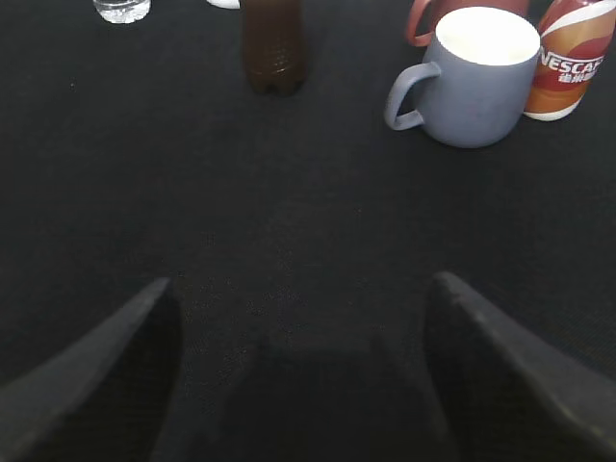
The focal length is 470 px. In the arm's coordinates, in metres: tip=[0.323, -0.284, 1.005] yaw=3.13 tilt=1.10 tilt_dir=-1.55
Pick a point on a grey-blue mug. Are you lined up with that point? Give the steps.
Grey-blue mug: pixel (472, 77)
Spot straight below the gripper: (322, 454)
Error right in the picture ≈ 0.112 m
Error up in the picture ≈ 0.216 m
Picture right, in the arm's axes = (cos(yaw), sin(yaw)) = (cos(3.13), sin(3.13)) = (-1.000, 0.012)
Picture up, in the arm's axes = (-sin(yaw), cos(yaw)) = (-0.012, -1.000)
Move = error right × picture right + error up × picture up = 0.112 × (-1.000, 0.012) + 0.216 × (-0.012, -1.000) = (-0.115, -0.215) m
New position = tip + move = (0.323, -0.284) + (-0.115, -0.215) = (0.208, -0.499) m
Length of the move = √((-0.115)² + (-0.215)²) = 0.244 m
Lined up (within 0.02 m)? 0.244 ≥ 0.02, so no
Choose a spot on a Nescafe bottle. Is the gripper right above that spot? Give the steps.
Nescafe bottle: pixel (570, 64)
Spot straight below the gripper: (322, 454)
Error right in the picture ≈ 0.194 m
Error up in the picture ≈ 0.245 m
Picture right, in the arm's axes = (cos(yaw), sin(yaw)) = (cos(3.13), sin(3.13)) = (-1.000, 0.012)
Picture up, in the arm's axes = (-sin(yaw), cos(yaw)) = (-0.012, -1.000)
Move = error right × picture right + error up × picture up = 0.194 × (-1.000, 0.012) + 0.245 × (-0.012, -1.000) = (-0.197, -0.243) m
New position = tip + move = (0.323, -0.284) + (-0.197, -0.243) = (0.126, -0.527) m
Length of the move = √((-0.197)² + (-0.243)²) = 0.313 m
Lined up (within 0.02 m)? 0.313 ≥ 0.02, so no
